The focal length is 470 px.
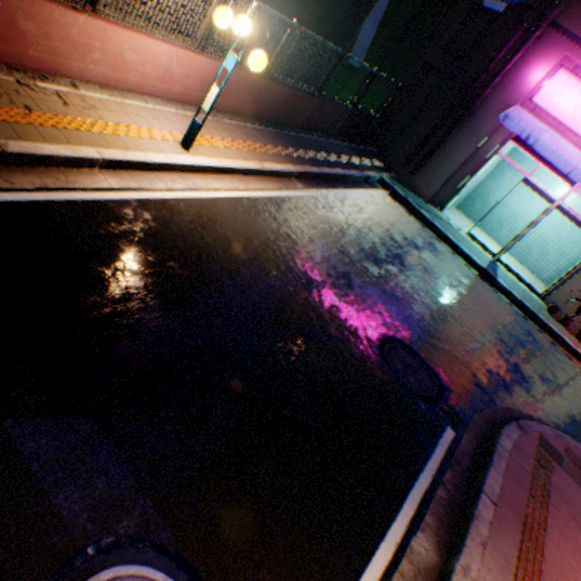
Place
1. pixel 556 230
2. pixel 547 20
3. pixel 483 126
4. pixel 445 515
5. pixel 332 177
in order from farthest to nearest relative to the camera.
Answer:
1. pixel 556 230
2. pixel 483 126
3. pixel 547 20
4. pixel 332 177
5. pixel 445 515

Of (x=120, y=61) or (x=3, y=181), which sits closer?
(x=3, y=181)

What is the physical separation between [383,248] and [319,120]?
539 cm

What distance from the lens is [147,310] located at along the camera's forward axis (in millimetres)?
4912

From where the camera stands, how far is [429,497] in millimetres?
5565

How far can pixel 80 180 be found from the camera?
588cm

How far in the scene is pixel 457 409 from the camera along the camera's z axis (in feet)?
24.9

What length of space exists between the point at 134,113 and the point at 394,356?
589 centimetres

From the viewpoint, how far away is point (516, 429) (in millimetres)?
7850

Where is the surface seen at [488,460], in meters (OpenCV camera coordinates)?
(2.63, 2.30, 6.69)

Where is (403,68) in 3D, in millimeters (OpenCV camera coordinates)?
(9509, -19108, 43164)

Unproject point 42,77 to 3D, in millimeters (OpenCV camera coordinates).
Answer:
(-3700, -3155, 6769)

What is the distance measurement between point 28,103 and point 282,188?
525 cm

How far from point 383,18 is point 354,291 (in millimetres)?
42532

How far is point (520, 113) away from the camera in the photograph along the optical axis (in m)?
15.4

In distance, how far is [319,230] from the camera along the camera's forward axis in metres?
9.70

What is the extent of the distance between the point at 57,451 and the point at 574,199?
63.0 ft

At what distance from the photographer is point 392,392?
6.79 meters

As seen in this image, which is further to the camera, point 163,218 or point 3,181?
point 163,218

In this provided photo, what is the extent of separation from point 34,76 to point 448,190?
13.6 meters

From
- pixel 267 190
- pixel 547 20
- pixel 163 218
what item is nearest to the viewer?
pixel 163 218

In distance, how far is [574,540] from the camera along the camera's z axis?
641 cm

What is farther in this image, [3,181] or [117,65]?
[117,65]
